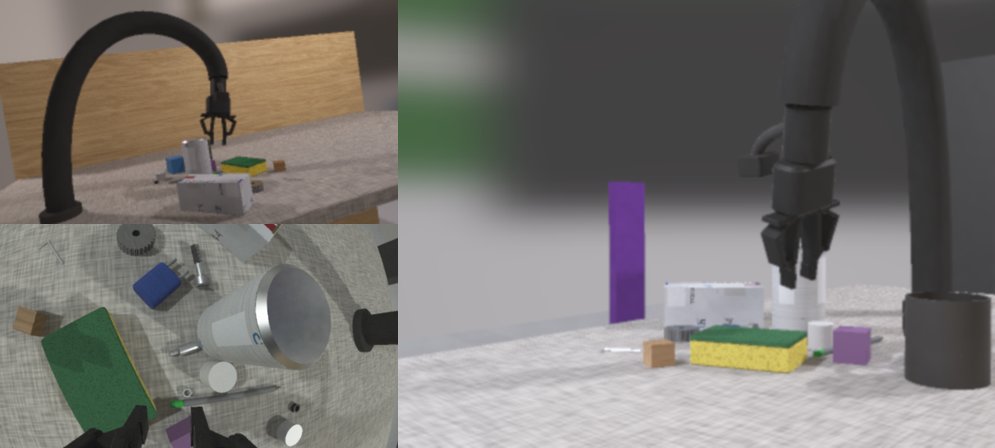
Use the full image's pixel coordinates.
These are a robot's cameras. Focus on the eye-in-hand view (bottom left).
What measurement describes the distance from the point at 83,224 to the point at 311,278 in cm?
24.4

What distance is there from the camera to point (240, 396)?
8.42 inches

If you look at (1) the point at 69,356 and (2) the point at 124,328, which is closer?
(1) the point at 69,356

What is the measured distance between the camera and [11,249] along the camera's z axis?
150 millimetres

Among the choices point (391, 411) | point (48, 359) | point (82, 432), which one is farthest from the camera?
point (391, 411)

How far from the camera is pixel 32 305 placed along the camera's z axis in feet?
0.53

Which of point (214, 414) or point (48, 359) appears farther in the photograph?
point (214, 414)

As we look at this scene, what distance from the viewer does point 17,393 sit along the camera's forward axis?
0.481 feet

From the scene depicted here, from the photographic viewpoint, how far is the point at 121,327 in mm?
190

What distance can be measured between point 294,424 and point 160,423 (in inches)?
6.93

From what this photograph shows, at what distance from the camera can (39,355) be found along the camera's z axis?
6.29 inches

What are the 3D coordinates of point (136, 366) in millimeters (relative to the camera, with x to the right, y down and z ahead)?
(-64, 31, 191)

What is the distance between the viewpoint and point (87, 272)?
18.2 centimetres

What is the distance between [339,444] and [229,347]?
0.37 meters

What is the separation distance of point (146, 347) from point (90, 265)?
0.11 meters

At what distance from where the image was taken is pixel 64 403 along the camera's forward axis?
0.17m

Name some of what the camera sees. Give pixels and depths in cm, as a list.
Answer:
- plug (185, 349): 19.6 cm
- pen (222, 397): 20.8 cm
- sponge (96, 372): 15.1 cm
- block (182, 440): 16.5 cm
- nut (189, 393): 20.1 cm
- cap (218, 375): 18.5 cm

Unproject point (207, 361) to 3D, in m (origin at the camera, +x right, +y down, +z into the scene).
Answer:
(0.010, 0.028, 0.213)
